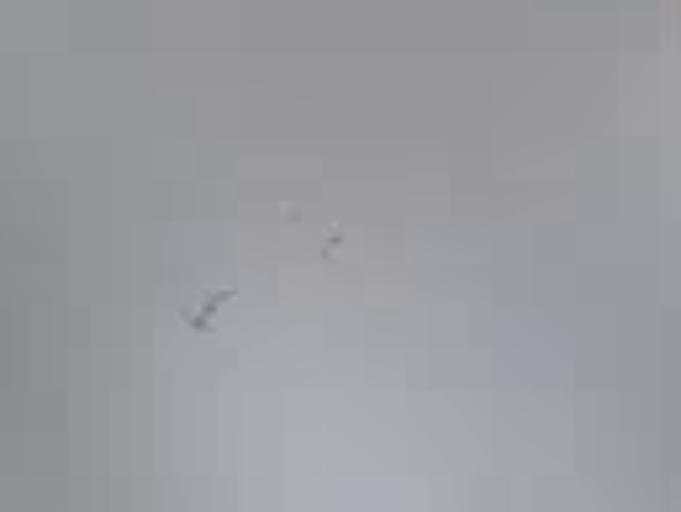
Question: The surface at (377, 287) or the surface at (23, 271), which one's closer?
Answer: surface at (23, 271)

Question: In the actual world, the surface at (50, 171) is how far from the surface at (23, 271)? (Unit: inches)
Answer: 1.2

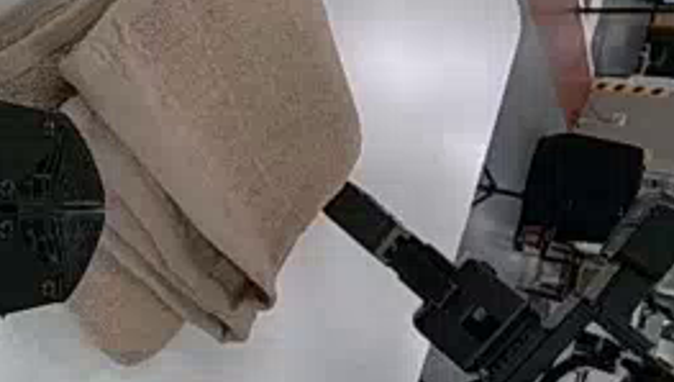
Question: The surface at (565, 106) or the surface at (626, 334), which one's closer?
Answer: surface at (626, 334)

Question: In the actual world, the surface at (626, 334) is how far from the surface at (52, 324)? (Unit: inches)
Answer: 12.4

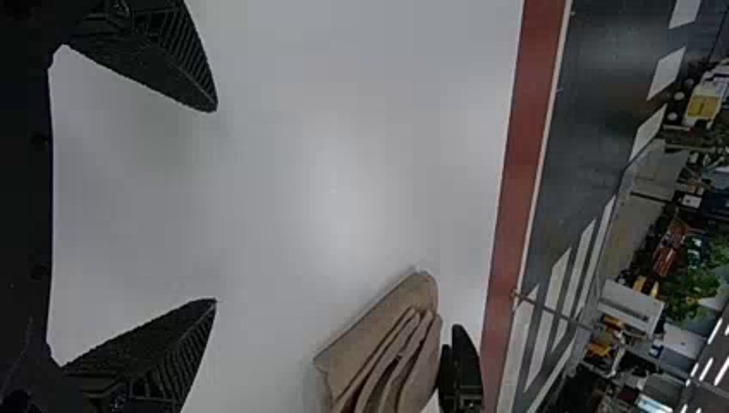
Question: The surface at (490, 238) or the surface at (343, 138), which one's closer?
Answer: surface at (343, 138)

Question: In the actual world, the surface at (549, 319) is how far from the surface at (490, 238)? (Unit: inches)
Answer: 190.0

